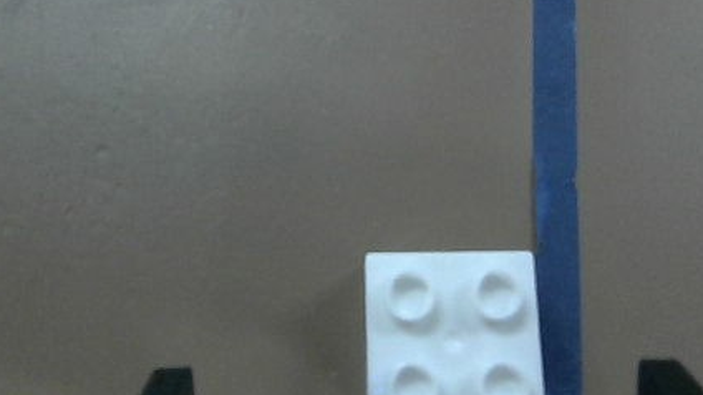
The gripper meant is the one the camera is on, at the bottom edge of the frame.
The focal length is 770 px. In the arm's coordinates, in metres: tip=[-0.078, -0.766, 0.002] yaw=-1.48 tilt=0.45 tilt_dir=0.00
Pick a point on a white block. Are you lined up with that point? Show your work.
White block: pixel (453, 317)
Going straight down, the gripper lands at: (411, 387)
Error right in the picture ≈ 0.005 m
Error up in the picture ≈ 0.013 m
Picture right, in the arm's axes = (cos(yaw), sin(yaw)) = (cos(-1.48), sin(-1.48)) = (0.091, -0.996)
Picture up, in the arm's axes = (-sin(yaw), cos(yaw)) = (0.996, 0.091)
Move = error right × picture right + error up × picture up = 0.005 × (0.091, -0.996) + 0.013 × (0.996, 0.091) = (0.013, -0.004) m
Target = tip + move = (-0.078, -0.766) + (0.013, -0.004) = (-0.065, -0.770) m
Distance to move = √(0.013² + (-0.004)²) = 0.014 m
Lined up (within 0.02 m)? 0.014 < 0.02, so yes
